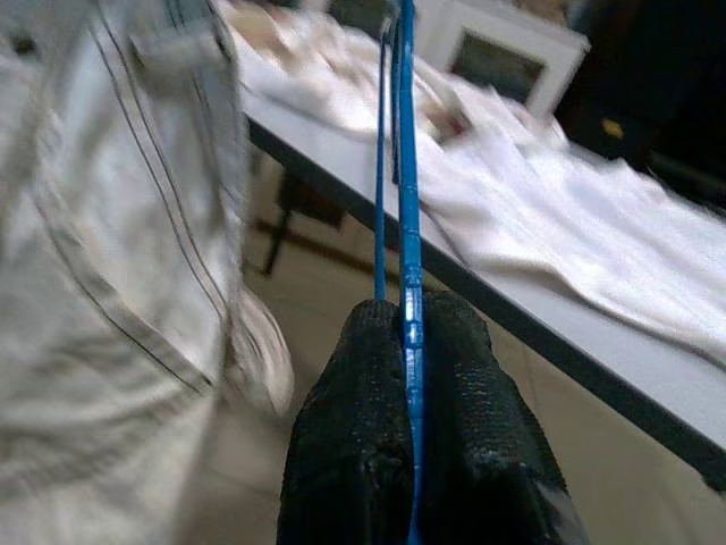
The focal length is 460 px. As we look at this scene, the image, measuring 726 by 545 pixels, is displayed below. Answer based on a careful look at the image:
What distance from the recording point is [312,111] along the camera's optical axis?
0.400m

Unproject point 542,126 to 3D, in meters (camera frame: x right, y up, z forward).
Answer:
(0.272, 0.214, 0.697)

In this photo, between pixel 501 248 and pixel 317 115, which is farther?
pixel 317 115

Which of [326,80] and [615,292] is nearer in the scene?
[615,292]

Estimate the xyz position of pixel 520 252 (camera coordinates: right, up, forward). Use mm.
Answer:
(95, 9, 279)

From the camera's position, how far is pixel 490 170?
40.8 centimetres

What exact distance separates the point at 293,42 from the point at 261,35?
0.115 feet

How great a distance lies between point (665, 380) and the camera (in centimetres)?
26.2

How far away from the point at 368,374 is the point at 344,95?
38.1cm

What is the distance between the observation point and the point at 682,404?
250mm

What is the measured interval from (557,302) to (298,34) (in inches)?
15.63

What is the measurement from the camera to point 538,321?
27.0 cm

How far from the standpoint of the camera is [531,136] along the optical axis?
655 mm

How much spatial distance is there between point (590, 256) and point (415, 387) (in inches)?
11.75

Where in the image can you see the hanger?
[405, 170]

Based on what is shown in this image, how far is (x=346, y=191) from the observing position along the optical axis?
0.333m

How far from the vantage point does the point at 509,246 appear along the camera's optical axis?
281mm

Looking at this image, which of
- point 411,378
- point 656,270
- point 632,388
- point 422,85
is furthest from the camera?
point 422,85
